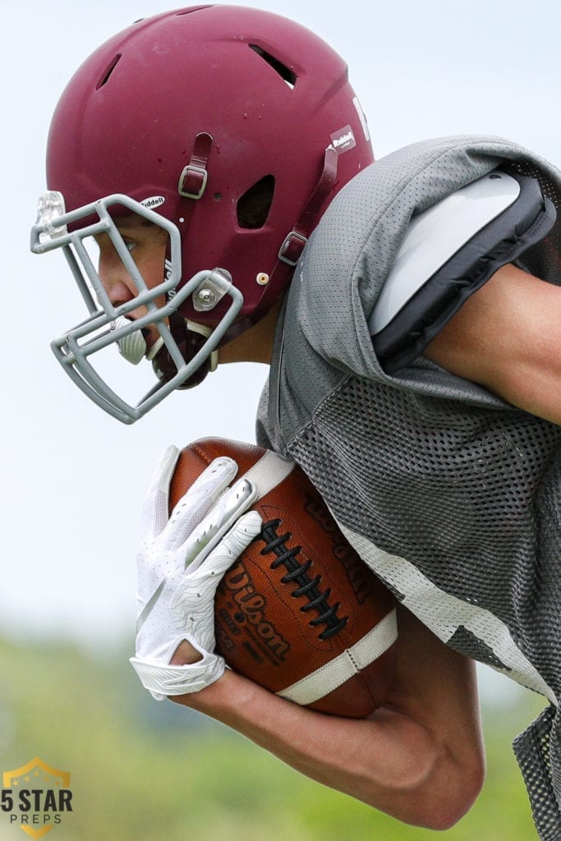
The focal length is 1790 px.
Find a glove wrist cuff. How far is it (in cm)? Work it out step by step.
Pixel: (177, 675)
Edge pixels: (139, 677), (223, 672)
Apparent size = √((223 - 139)² + (677 - 672)²) = 84 px
Physical size ≈ 6.8 cm
Depth = focal length · physical size / apparent size = 1790 · 6.8 / 84 = 144.9 cm
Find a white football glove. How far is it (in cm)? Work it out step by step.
Pixel: (186, 570)
Edge pixels: (161, 699), (216, 459)
Apparent size = √((216 - 161)² + (699 - 459)²) = 246 px
Physical size ≈ 19.9 cm
Depth = focal length · physical size / apparent size = 1790 · 19.9 / 246 = 144.8 cm
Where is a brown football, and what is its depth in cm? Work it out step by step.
Pixel: (299, 592)
Edge pixels: (220, 438), (359, 715)
Apparent size = √((359 - 220)² + (715 - 438)²) = 310 px
Physical size ≈ 25.2 cm
Depth = focal length · physical size / apparent size = 1790 · 25.2 / 310 = 145.5 cm
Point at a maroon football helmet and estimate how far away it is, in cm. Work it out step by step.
Pixel: (197, 174)
Edge pixels: (99, 403), (268, 12)
Apparent size = √((268 - 99)² + (403 - 12)²) = 426 px
Physical size ≈ 34.5 cm
Depth = focal length · physical size / apparent size = 1790 · 34.5 / 426 = 145.0 cm
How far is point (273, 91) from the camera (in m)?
1.449
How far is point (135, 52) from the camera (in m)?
1.467
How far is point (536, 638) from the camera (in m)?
1.352
